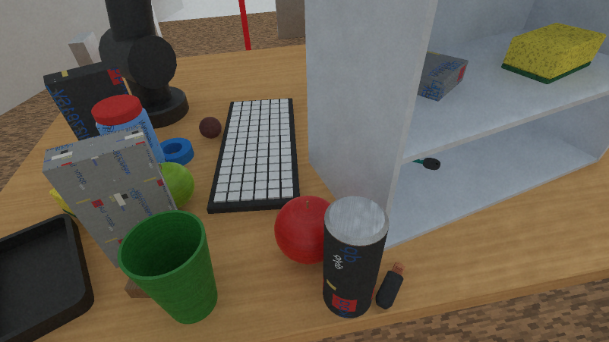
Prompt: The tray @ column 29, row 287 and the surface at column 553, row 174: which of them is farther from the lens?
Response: I think the surface at column 553, row 174.

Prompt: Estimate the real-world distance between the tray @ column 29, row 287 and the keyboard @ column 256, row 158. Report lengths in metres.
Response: 0.324 m or so.

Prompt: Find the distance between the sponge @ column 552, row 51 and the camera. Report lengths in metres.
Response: It's roughly 0.374 m from the lens.

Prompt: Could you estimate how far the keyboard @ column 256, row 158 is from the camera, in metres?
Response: Around 0.513 m.

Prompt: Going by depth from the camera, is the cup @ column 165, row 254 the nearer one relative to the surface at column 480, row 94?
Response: Yes.

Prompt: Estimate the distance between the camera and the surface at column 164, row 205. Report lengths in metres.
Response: It's 0.362 m away.

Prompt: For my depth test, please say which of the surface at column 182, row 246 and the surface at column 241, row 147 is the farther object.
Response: I'd go with the surface at column 241, row 147.

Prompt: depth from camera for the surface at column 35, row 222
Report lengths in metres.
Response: The surface at column 35, row 222 sits about 0.441 m away.

